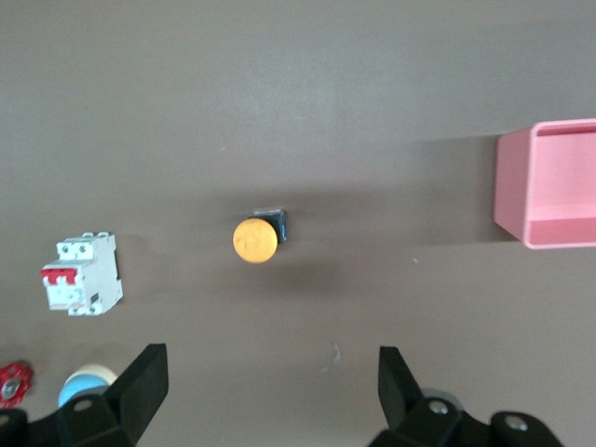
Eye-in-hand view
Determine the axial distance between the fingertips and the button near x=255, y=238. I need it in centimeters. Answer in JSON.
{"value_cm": 15.2}
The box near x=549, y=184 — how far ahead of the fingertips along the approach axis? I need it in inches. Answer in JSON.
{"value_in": 8.6}
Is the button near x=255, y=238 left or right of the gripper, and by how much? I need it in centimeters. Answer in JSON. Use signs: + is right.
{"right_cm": -2.6}
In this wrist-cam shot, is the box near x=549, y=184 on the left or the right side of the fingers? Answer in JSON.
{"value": "right"}
